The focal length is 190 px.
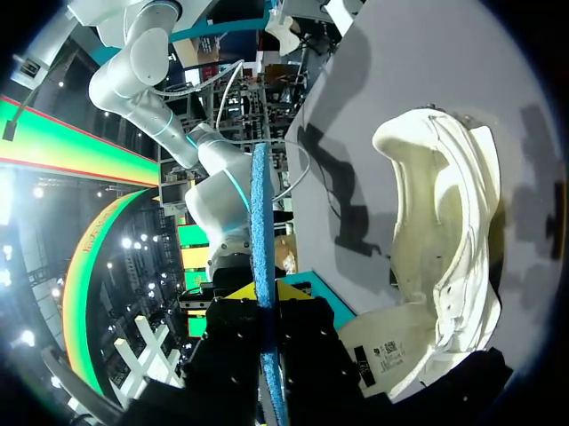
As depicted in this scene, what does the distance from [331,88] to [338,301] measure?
0.543 metres

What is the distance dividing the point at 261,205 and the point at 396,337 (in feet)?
0.473

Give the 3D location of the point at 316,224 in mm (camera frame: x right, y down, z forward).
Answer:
(129, 39, 612)

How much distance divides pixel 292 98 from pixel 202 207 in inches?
107.38

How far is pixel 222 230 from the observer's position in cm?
32.5

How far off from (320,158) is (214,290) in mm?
456

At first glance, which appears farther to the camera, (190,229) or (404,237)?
(190,229)

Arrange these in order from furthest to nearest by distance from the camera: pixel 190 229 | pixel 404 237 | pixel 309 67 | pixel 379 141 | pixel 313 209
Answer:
1. pixel 190 229
2. pixel 309 67
3. pixel 313 209
4. pixel 404 237
5. pixel 379 141

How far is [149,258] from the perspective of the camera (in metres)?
5.224

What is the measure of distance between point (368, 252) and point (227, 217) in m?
0.271

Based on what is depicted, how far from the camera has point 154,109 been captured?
1.188 ft

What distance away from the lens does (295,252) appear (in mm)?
2834

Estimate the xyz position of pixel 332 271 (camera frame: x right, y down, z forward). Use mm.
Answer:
(157, 170, 511)

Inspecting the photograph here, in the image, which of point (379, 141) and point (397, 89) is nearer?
point (379, 141)

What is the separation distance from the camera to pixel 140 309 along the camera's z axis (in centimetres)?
413.9

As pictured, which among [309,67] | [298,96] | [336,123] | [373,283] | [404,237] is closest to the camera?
[404,237]

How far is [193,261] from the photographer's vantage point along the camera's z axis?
6.469m

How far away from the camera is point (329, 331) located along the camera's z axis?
67 mm

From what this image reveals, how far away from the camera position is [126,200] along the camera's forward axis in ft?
13.019

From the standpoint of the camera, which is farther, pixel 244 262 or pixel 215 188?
pixel 215 188

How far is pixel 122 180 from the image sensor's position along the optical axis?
12.258 feet

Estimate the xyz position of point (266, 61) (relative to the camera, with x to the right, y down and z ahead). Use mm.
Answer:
(-281, -3672, 3496)

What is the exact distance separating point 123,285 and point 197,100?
203.04 inches
